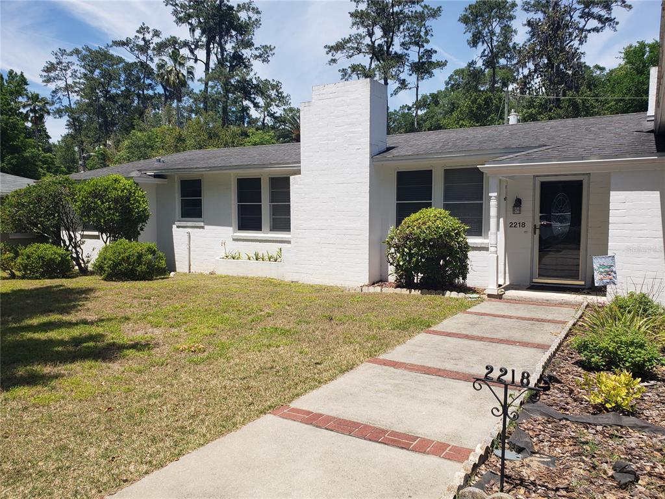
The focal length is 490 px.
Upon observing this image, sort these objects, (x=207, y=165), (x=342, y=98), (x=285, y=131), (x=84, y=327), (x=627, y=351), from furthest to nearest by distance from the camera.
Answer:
1. (x=285, y=131)
2. (x=207, y=165)
3. (x=342, y=98)
4. (x=84, y=327)
5. (x=627, y=351)

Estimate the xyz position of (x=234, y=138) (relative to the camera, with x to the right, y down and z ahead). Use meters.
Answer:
(-7.37, -8.29, 36.66)

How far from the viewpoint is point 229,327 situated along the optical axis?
816 centimetres

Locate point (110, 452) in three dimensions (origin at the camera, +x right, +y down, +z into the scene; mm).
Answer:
(-1783, 1632, 3938)

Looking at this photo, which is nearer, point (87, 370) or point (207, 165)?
point (87, 370)

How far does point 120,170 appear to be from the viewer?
56.4ft

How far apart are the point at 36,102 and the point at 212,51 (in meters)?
18.1

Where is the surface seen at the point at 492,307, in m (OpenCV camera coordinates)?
(3.07, 1.10, 9.40)

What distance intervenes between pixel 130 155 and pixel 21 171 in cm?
906

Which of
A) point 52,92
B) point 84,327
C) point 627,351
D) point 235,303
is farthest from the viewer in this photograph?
point 52,92

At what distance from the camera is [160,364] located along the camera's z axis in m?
6.30

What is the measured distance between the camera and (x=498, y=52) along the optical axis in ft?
135

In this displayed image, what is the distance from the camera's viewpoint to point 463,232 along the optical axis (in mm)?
10648

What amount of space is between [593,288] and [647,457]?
7603 mm

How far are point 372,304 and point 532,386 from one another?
4.80 meters

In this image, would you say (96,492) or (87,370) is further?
(87,370)

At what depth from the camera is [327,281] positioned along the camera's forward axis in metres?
12.8

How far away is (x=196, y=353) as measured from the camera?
674 cm

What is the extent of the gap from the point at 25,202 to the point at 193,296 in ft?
22.6

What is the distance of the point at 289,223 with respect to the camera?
46.4ft

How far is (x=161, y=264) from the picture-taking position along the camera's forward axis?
47.3ft

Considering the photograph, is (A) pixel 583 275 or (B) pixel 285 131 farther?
(B) pixel 285 131

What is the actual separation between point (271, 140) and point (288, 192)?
26974mm
